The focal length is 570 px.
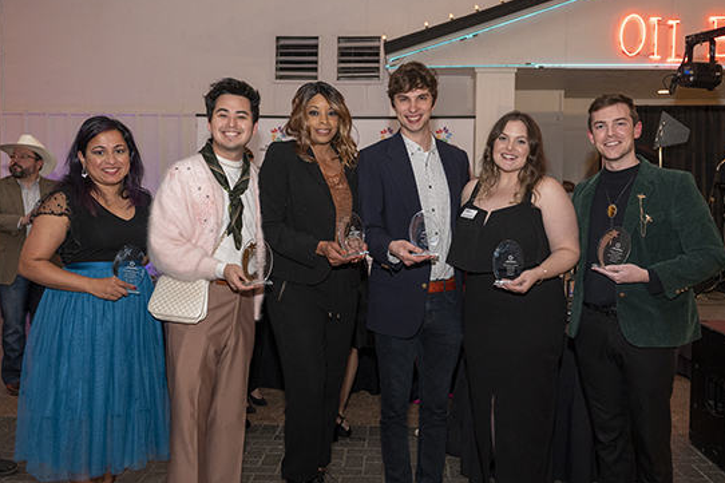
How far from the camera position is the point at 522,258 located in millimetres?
2195

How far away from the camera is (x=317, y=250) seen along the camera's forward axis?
2.34 meters

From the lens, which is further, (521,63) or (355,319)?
(521,63)

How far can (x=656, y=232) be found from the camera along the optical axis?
7.68ft

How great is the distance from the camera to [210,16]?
901 cm

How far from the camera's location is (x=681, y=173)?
7.73 ft

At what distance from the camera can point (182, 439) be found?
7.37 ft

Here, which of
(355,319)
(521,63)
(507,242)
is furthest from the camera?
(521,63)

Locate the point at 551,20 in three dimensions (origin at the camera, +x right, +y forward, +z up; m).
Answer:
(2.39, 7.16, 2.79)

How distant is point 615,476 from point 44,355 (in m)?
2.45

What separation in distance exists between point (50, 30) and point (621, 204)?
9.77m

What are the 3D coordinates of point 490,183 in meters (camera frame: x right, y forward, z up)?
(0.54, 2.40, 0.24)

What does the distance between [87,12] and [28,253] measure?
330 inches

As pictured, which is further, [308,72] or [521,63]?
[308,72]

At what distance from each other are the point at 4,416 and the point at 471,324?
145 inches

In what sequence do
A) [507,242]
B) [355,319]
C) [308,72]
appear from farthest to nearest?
1. [308,72]
2. [355,319]
3. [507,242]

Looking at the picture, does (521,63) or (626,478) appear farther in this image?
(521,63)

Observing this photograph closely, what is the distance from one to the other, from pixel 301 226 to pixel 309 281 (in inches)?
9.5

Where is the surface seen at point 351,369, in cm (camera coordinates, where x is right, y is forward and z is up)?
(-8, 386, -87)

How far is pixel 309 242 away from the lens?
2339 millimetres

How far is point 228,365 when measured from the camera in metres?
2.36

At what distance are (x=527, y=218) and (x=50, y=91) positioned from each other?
9.33m

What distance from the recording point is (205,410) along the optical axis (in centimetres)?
231
